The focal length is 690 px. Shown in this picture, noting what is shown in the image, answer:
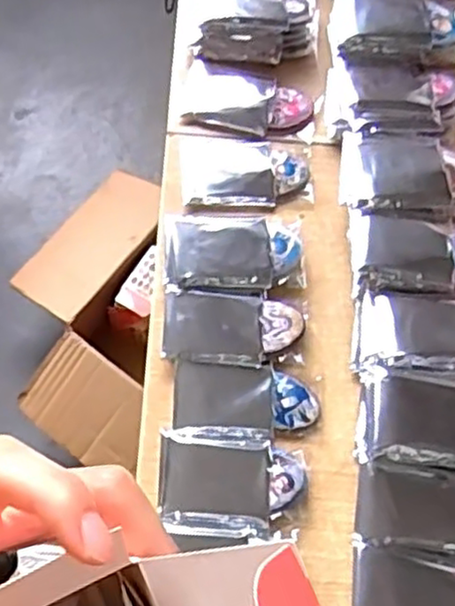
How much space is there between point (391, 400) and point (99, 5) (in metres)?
1.416

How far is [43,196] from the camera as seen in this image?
5.175ft

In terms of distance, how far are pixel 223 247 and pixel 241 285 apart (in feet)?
0.162

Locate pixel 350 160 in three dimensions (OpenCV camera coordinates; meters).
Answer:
(0.133, -0.157, 0.791)

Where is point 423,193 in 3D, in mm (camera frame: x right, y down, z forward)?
(201, -113, 749)

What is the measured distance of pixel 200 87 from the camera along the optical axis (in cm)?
87.0

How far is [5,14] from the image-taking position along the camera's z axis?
172.8cm

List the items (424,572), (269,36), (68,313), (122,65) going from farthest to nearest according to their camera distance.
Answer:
(122,65), (68,313), (269,36), (424,572)

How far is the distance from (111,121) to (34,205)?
0.273 meters

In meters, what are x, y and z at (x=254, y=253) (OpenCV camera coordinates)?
(0.027, -0.053, 0.755)

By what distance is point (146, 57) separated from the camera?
5.504ft

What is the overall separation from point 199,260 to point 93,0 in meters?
1.251

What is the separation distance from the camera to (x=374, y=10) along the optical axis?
0.804 metres

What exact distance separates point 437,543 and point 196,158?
486 millimetres

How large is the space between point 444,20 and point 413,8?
37mm

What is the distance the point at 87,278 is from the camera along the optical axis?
1322 mm

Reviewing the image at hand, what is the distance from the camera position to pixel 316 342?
0.770 m

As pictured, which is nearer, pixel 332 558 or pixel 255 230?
pixel 332 558

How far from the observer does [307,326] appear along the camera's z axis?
2.550 feet

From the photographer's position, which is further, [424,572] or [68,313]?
[68,313]

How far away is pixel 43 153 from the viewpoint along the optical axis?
160.2cm

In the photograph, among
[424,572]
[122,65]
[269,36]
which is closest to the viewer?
[424,572]

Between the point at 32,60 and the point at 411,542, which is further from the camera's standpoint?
the point at 32,60
